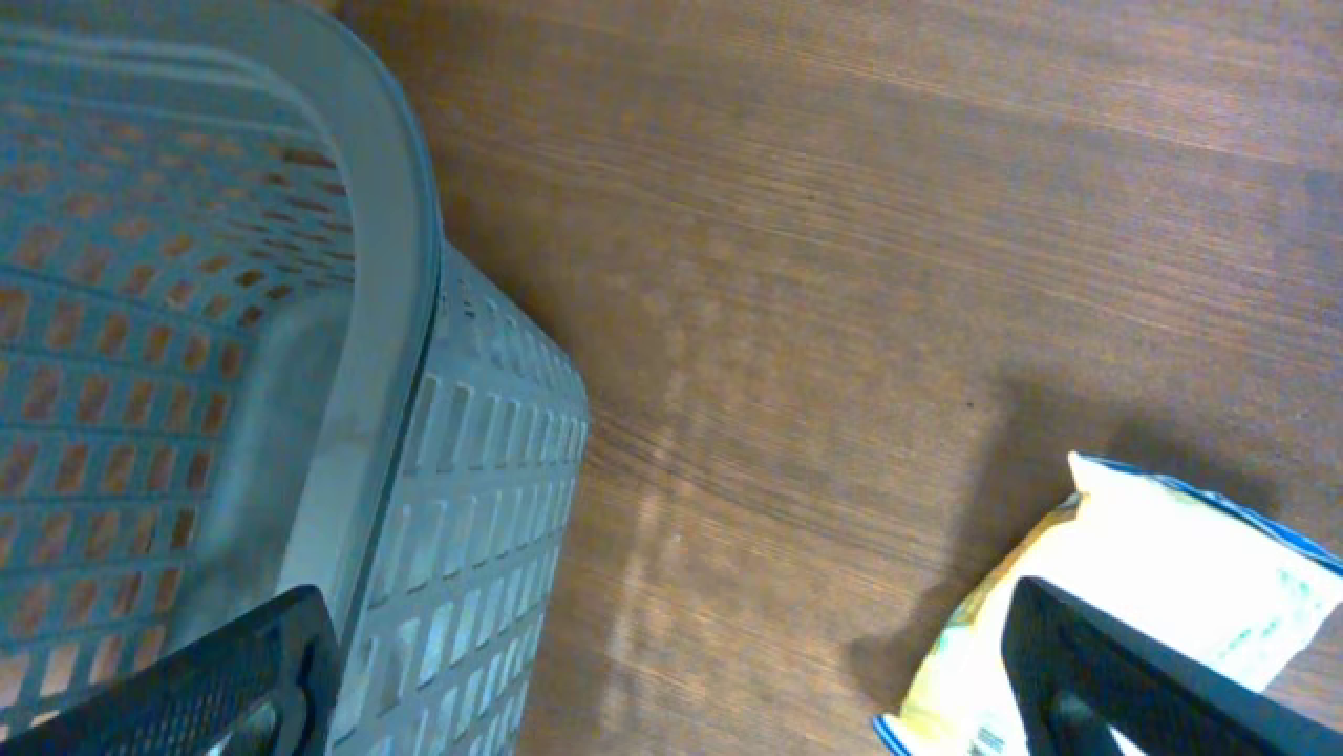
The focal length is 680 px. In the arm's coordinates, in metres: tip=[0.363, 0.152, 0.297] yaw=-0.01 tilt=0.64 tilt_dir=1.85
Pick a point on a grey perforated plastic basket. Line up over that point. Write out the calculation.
Grey perforated plastic basket: at (290, 400)
Where the gripper would land: (782, 521)
Offset right in the picture ≈ -0.312 m
Offset up in the picture ≈ 0.071 m
Picture right, in the arm's axes = (cos(yaw), sin(yaw)) = (cos(-0.01), sin(-0.01)) = (1.000, -0.010)
Picture up, in the arm's axes = (-sin(yaw), cos(yaw)) = (0.010, 1.000)
Move = offset right × picture right + offset up × picture up = -0.312 × (1.000, -0.010) + 0.071 × (0.010, 1.000) = (-0.311, 0.074) m
Goal = tip + move = (0.363, 0.152) + (-0.311, 0.074) = (0.052, 0.226) m
Length of the move = √((-0.311)² + 0.074²) = 0.320 m
Lined up to begin with (within 0.02 m)? 0.320 ≥ 0.02, so no
